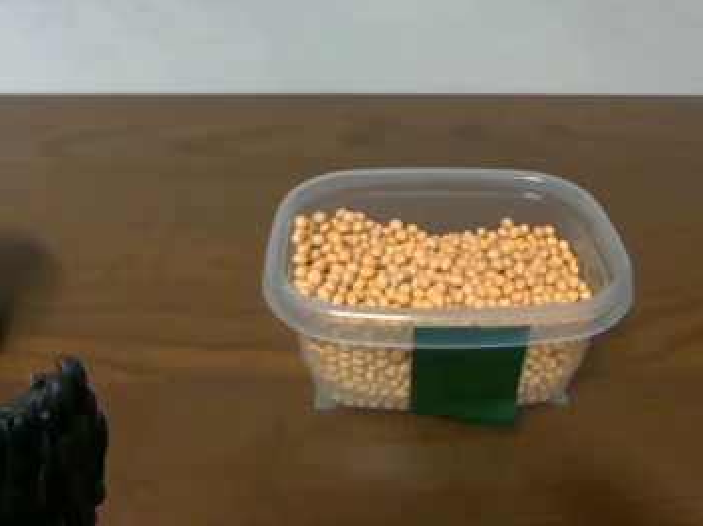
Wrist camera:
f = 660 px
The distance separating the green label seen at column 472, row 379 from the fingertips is 7.3 in.
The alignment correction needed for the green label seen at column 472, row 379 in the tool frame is 1.0 in right and 4.4 in down.
